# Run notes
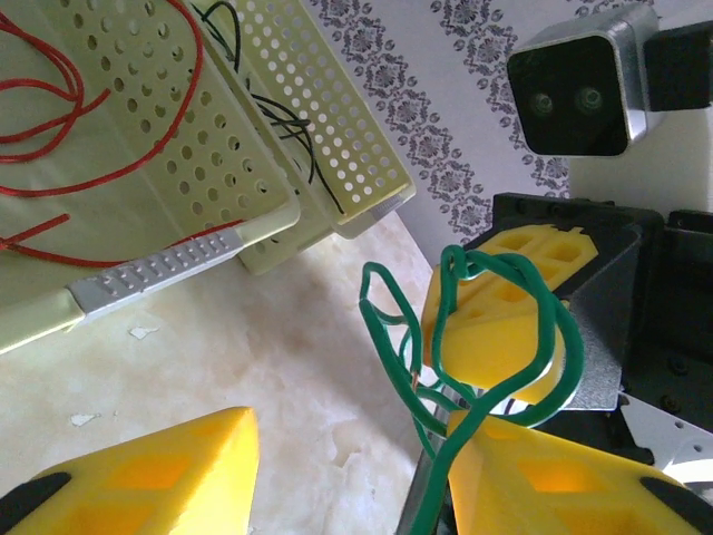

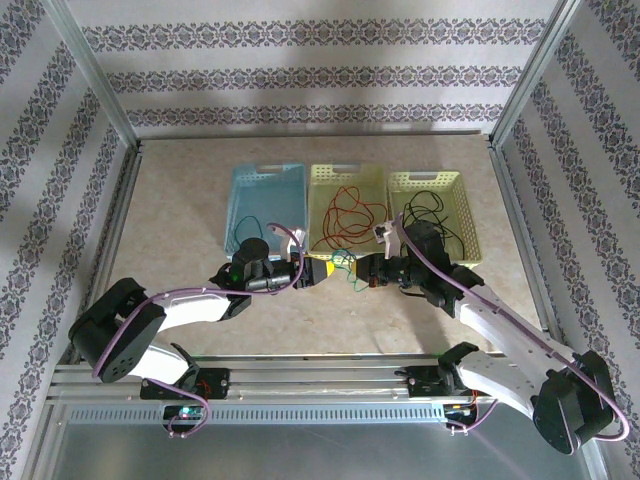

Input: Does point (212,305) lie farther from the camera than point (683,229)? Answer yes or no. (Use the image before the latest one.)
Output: Yes.
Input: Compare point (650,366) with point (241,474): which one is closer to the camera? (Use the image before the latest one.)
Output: point (241,474)
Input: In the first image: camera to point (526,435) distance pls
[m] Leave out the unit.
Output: 0.078
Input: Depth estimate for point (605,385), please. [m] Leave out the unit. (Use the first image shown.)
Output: 0.140
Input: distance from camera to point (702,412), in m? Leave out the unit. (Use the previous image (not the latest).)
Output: 0.139
